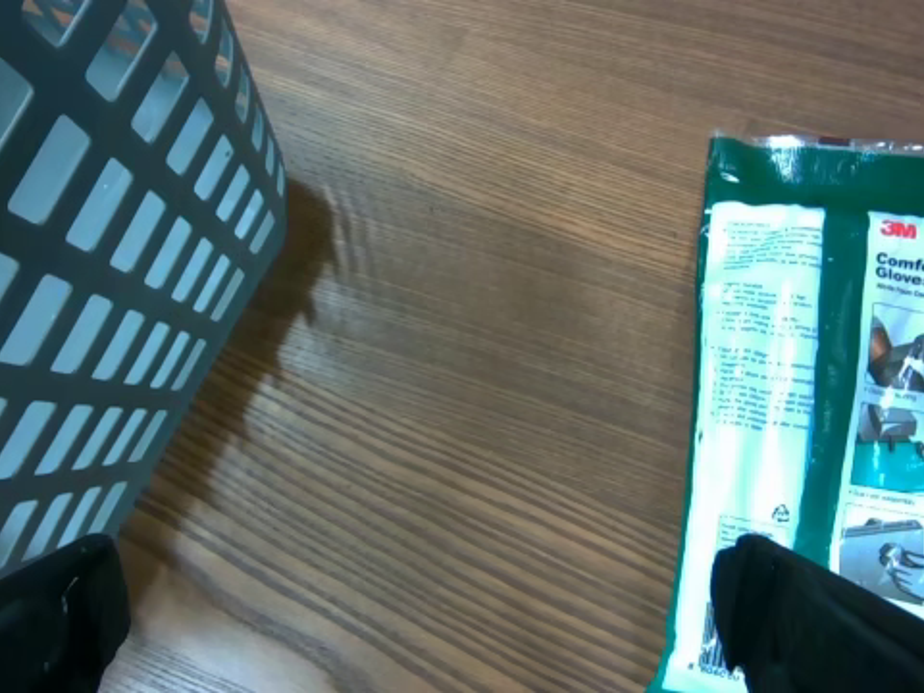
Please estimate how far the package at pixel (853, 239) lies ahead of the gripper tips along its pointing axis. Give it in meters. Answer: 0.222 m.
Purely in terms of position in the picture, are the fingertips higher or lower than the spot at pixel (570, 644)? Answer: Higher.
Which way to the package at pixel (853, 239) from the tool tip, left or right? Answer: Right.
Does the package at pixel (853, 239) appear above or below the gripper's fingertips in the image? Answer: Above.
